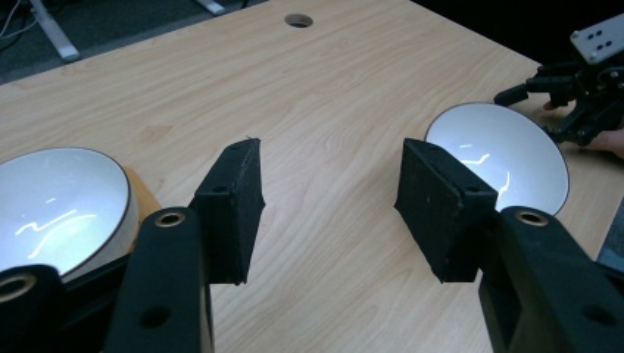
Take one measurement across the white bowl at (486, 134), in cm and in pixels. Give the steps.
Actual size ≈ 12.9 cm
Opposite edges: (455, 107), (560, 208)
Size in the image = √((560 − 455)² + (208 − 107)²) = 146 px
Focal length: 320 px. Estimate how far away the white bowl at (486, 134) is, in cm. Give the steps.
Distance from the camera = focal length × actual size / size in the image = 320 × 12.9 / 146 = 28.3 cm
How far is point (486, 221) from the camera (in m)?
0.080
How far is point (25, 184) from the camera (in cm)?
22.8
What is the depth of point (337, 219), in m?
0.315
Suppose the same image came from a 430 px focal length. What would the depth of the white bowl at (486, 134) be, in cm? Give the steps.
Distance from the camera = focal length × actual size / size in the image = 430 × 12.9 / 146 = 38.0 cm
